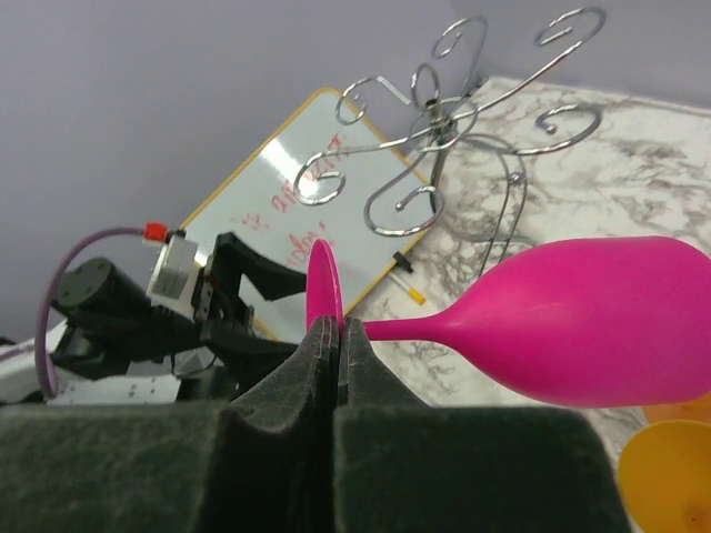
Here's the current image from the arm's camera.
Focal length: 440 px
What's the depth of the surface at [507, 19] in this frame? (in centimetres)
76.3cm
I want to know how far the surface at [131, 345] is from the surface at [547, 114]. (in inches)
27.4in
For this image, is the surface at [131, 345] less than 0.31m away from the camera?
No
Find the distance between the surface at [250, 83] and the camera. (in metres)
0.735m
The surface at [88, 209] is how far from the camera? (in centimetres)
70.4cm
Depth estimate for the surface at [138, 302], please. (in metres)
0.412m
